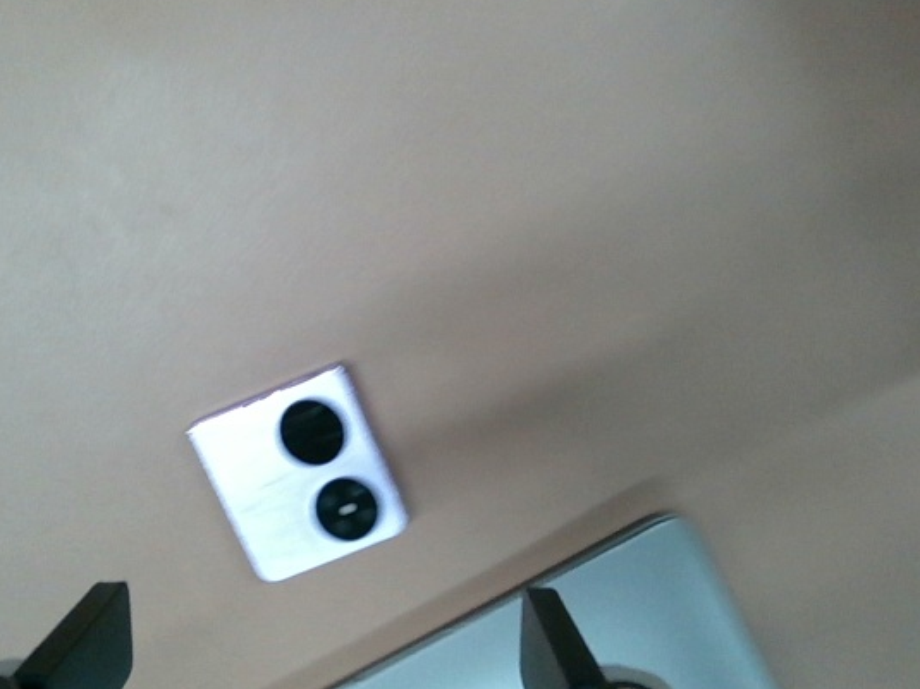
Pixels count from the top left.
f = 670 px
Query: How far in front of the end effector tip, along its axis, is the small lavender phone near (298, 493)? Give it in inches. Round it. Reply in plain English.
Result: The gripper's remaining advance to be level with the small lavender phone near (298, 493) is 6 inches.
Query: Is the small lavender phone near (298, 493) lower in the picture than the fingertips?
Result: No.
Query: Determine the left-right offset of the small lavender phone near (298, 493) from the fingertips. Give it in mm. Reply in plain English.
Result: The side-to-side move that centers the gripper on the small lavender phone near (298, 493) is 24 millimeters left.
